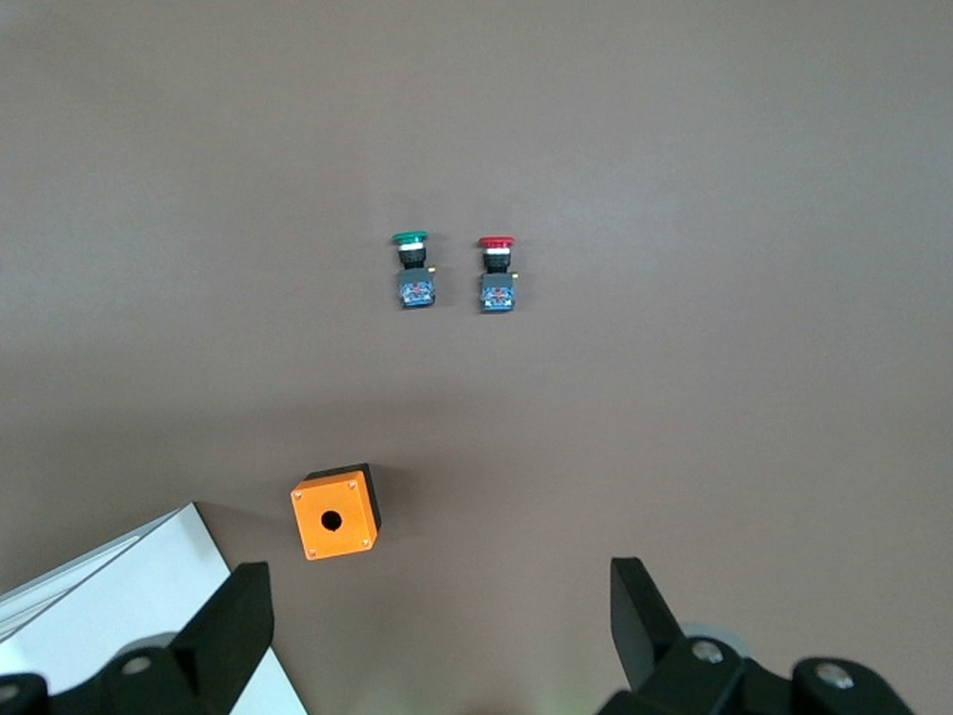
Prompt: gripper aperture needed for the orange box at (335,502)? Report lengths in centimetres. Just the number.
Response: 8.4

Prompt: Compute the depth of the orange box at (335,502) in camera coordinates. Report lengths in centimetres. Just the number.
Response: 60.5

